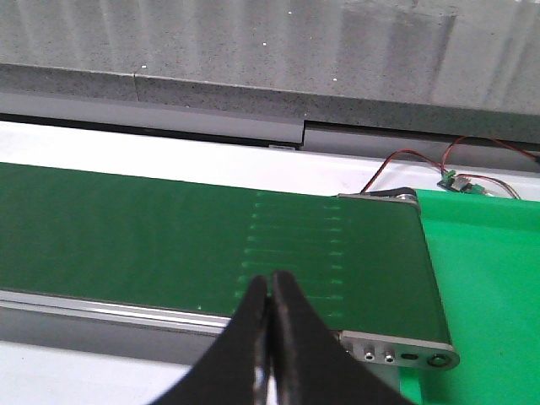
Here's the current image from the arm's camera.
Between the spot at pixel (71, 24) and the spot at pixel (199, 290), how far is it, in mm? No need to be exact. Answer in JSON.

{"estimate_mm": 583}

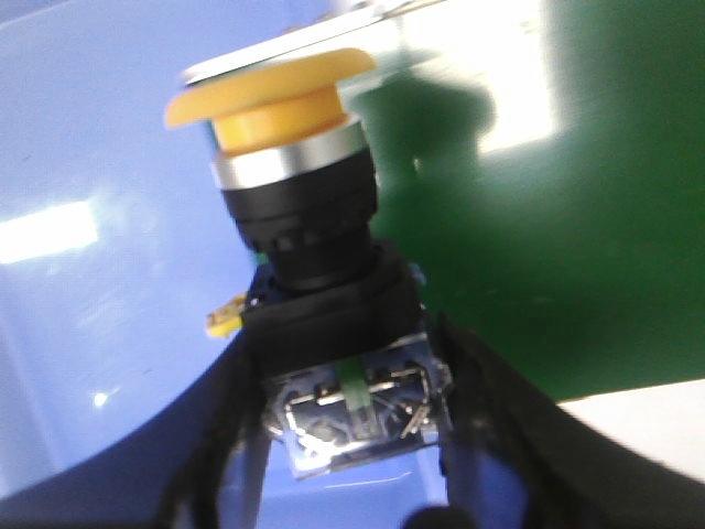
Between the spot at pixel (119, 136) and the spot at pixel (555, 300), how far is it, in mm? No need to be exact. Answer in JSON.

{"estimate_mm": 229}

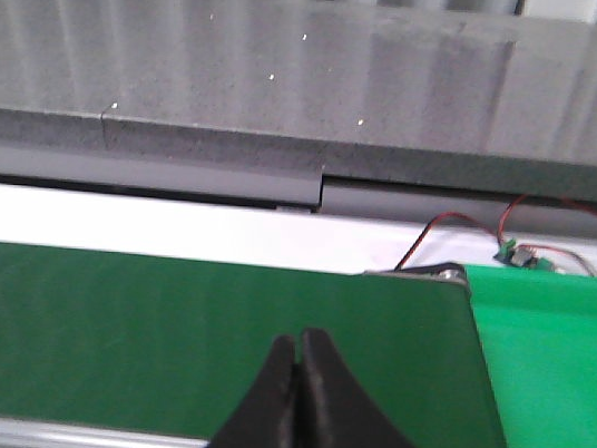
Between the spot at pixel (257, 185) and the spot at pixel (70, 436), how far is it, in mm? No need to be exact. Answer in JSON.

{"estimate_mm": 347}

